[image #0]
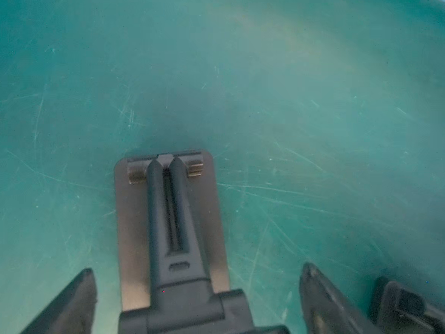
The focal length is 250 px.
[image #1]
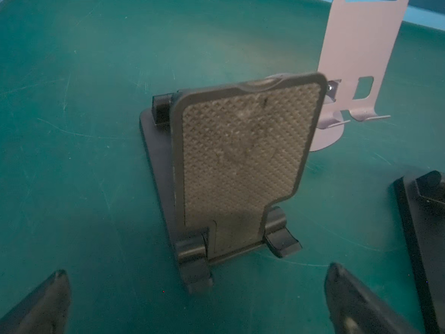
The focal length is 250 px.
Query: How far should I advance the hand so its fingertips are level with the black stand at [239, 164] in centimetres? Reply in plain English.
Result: Ignoring sideways offset, the black stand at [239, 164] is ahead of the fingertips along the gripper's pointing direction by 3.2 centimetres.
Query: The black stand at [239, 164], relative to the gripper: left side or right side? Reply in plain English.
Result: In this image, the black stand at [239, 164] sits on the gripper's right.
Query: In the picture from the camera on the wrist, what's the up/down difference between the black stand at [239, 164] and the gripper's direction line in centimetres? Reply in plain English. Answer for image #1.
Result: Looking through the wrist camera, the vertical separation between the gripper's forward line and the black stand at [239, 164] is 2.6 centimetres up.
